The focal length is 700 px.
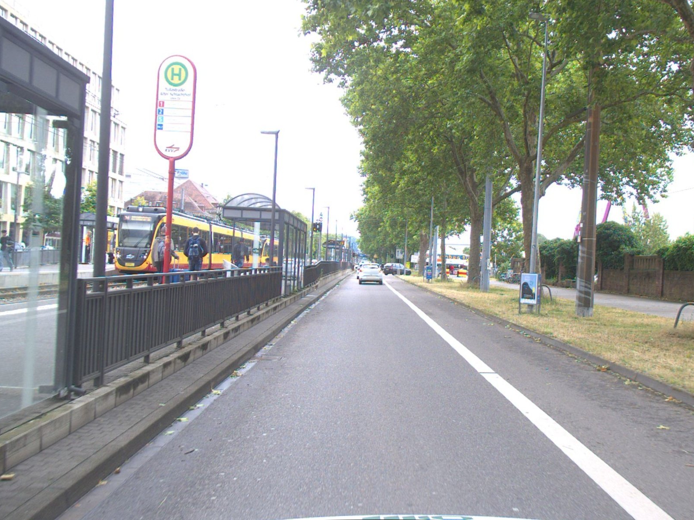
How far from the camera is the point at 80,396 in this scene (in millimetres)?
5883

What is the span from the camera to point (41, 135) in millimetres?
5182

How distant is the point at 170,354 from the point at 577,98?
19.6 meters

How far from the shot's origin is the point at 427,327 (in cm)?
1729

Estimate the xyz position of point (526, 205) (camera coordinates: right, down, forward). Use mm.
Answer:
(7382, -2146, 28505)

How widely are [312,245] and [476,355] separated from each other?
23.5 metres

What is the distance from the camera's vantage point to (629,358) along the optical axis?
35.7 feet

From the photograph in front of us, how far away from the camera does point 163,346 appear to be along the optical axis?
8.42 meters

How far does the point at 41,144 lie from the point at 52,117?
73cm

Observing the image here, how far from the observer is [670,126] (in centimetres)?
2556

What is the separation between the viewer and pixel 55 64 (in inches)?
207

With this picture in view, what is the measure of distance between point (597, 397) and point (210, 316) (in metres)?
5.91

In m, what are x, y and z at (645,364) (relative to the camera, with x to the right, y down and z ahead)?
(4.33, 1.45, 9.99)

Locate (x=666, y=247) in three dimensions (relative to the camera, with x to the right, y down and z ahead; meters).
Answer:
(16.78, -0.63, 36.12)

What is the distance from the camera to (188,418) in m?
6.98

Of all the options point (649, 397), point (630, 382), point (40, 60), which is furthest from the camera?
point (630, 382)

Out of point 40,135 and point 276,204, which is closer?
point 40,135

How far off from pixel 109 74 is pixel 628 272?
39046 millimetres

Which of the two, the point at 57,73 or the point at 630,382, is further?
the point at 630,382

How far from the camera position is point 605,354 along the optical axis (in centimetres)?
1121

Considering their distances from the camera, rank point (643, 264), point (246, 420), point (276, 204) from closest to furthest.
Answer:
1. point (246, 420)
2. point (276, 204)
3. point (643, 264)

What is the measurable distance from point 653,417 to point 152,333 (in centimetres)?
548

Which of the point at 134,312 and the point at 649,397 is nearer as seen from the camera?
the point at 134,312
